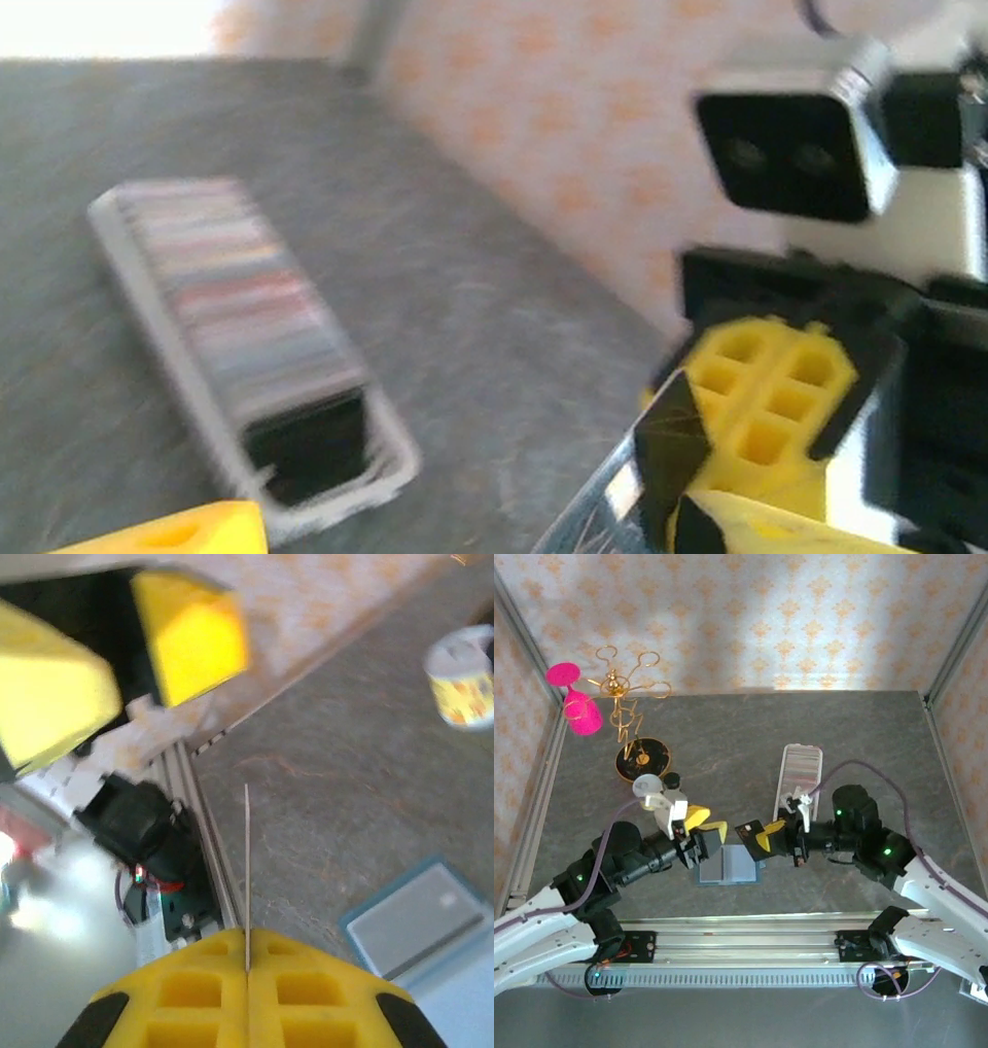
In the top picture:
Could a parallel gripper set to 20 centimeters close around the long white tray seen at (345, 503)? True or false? true
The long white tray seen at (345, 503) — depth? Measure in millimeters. 372 millimeters
